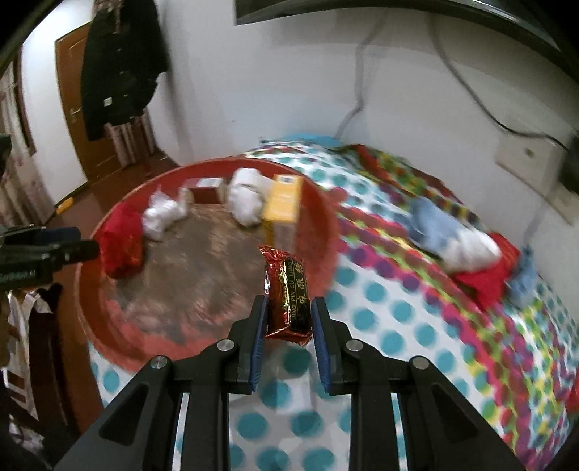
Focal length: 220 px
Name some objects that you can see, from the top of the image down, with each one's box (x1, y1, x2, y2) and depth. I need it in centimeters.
- blue cloth: [282, 133, 344, 149]; 39.7 cm
- red round tray: [75, 157, 339, 372]; 25.8 cm
- white plastic bag: [227, 168, 272, 227]; 26.0 cm
- yellow box: [262, 175, 303, 253]; 21.2 cm
- dark red box: [182, 178, 227, 204]; 29.8 cm
- white plastic bag: [142, 187, 188, 241]; 25.9 cm
- blue cloth: [409, 197, 463, 255]; 22.8 cm
- red cloth: [98, 202, 143, 279]; 19.6 cm
- white plastic bag: [440, 227, 502, 274]; 17.6 cm

